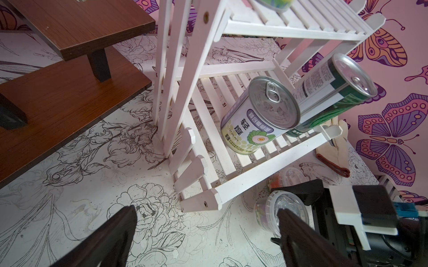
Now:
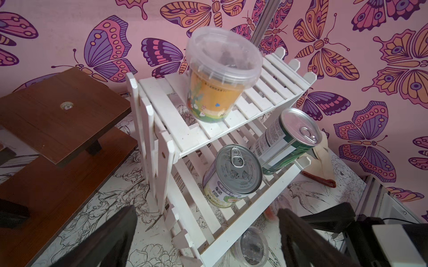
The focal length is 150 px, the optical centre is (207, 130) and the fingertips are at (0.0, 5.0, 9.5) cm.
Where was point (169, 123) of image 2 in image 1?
out of view
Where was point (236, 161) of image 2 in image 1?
[271, 95]
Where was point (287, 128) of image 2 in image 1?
[339, 70]
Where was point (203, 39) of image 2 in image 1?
out of view
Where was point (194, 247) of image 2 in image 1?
[206, 179]
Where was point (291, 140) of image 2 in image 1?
[341, 86]
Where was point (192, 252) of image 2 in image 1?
[203, 185]
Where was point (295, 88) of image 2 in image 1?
[358, 28]
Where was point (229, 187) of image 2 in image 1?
[263, 116]
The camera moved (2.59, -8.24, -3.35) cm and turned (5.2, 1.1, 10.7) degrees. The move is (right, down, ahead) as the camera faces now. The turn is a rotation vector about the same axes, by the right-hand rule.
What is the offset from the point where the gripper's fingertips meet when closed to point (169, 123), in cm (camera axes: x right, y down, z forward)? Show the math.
In image 1: out of view, so can't triangulate
Depth ~ 15.0 cm
Right of the camera = (x - centre x) * depth / focal length = (169 - 207) * 15.0 / 150 = -3.8 cm
Down from the camera = (y - centre y) * depth / focal length = (123 - 130) * 15.0 / 150 = -0.7 cm
Offset = (right, down, depth) - fingertips = (-3.8, -0.7, 15.0) - (0.0, 5.0, 9.5) = (-3.8, -5.7, 5.5) cm
Is that point where the fingertips would close? no
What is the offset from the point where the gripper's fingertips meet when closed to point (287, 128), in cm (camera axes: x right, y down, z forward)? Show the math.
In image 1: (339, 70)
Lens distortion: small
With the camera's turn undone = (339, 70) rotated by (-5.2, -1.1, -10.7) degrees = (318, 64)
Shift in y = 64 - 128 = -64 px
Pixels from centre = 64 - 130 = -66 px
Depth = (focal length * move down - pixels from centre * move ahead) / shift = (150 * (-8.24) - (-66) * (-3.35)) / (-64) = (-1236 - 221.1) / (-64) = -1457.1 / (-64) = 22.8 cm
Right of the camera = (x - centre x) * depth / focal length = (287 - 207) * 22.8 / 150 = 12.2 cm
Down from the camera = (y - centre y) * depth / focal length = (128 - 130) * 22.8 / 150 = -0.3 cm
Offset = (right, down, depth) - fingertips = (12.2, -0.3, 22.8) - (0.0, 5.0, 9.5) = (12.2, -5.3, 13.3) cm
Is that point where the fingertips would close? no
